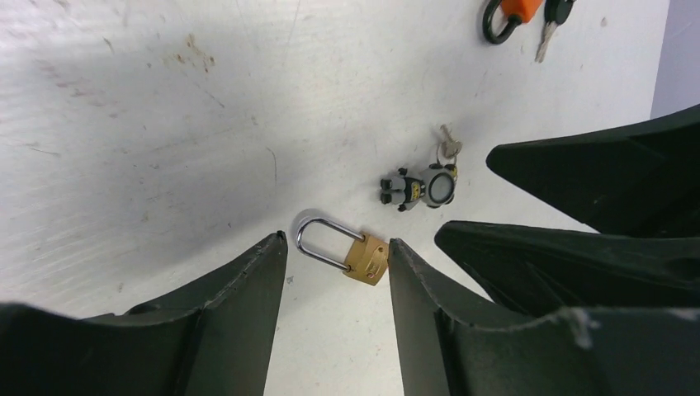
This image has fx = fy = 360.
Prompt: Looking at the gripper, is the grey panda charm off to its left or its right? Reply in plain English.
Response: Easy: right.

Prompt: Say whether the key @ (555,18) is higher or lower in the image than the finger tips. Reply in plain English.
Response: The key @ (555,18) is higher in the image.

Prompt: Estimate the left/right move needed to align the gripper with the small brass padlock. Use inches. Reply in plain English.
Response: My estimate is 0.6 in to the right.

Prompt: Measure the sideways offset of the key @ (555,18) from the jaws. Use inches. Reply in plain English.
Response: 6.9 in to the right, roughly.

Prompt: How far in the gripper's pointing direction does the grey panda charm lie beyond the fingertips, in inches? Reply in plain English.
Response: The grey panda charm: 3.0 in.

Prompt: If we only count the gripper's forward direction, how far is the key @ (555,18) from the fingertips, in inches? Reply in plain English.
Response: 8.9 in forward.

